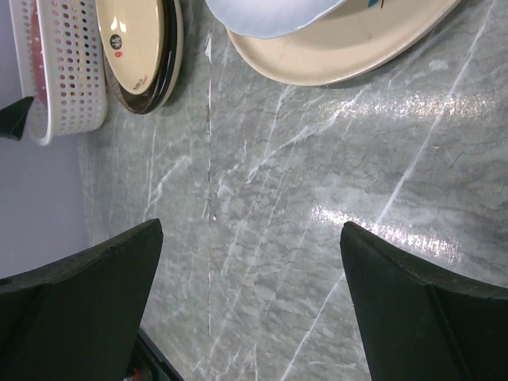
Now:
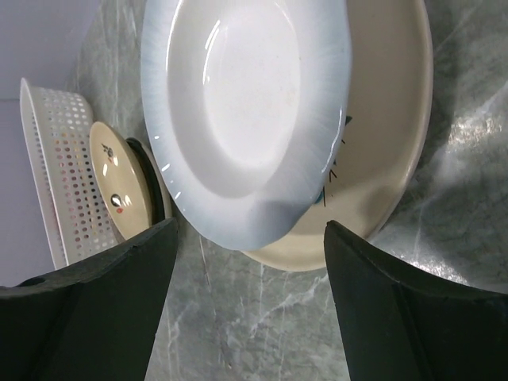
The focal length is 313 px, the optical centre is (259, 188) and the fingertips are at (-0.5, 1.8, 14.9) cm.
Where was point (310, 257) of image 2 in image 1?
[349, 68]
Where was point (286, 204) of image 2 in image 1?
out of view
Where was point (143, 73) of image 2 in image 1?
out of view
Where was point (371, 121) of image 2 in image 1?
out of view
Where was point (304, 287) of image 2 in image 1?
[325, 116]
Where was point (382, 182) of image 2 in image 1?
out of view
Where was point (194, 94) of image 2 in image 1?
out of view
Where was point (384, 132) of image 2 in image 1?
out of view
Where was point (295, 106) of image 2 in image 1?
out of view
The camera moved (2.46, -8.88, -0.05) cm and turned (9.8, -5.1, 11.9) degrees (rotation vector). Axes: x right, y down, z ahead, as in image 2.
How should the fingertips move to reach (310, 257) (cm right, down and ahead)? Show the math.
Same point in image 1: (349, 68)
Lens distortion: small
Corrected for the turn = (349, 68) rotated by (-9.8, 5.1, -11.9) degrees = (353, 106)
Disparity in y = 106 - 257 = -151 px
Pixels from centre = 106 - 188 = -82 px
Depth = (focal length * move down - pixels from centre * move ahead) / disparity = (313 * (-8.88) - (-82) * (-0.05)) / (-151) = (-2779.44 - 4.1) / (-151) = -2783.54 / (-151) = 18.4 cm
Right of the camera = (x - centre x) * depth / focal length = (310 - 259) * 18.4 / 313 = 3.0 cm
Down from the camera = (y - centre y) * depth / focal length = (257 - 188) * 18.4 / 313 = 4.1 cm
Offset = (right, down, depth) - fingertips = (3.0, 4.1, 18.4) - (-0.5, 1.8, 14.9) = (3.5, 2.3, 3.5) cm
Between the fingers? no
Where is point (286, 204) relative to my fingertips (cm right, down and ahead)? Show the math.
Same point in image 1: out of view, so can't triangulate
Depth by eye: about 14.1 cm
Right of the camera = (x - centre x) * depth / focal length = (286 - 259) * 14.1 / 313 = 1.2 cm
Down from the camera = (y - centre y) * depth / focal length = (204 - 188) * 14.1 / 313 = 0.7 cm
Offset = (right, down, depth) - fingertips = (1.2, 0.7, 14.1) - (-0.5, 1.8, 14.9) = (1.7, -1.1, -0.8) cm
Between the fingers? maybe
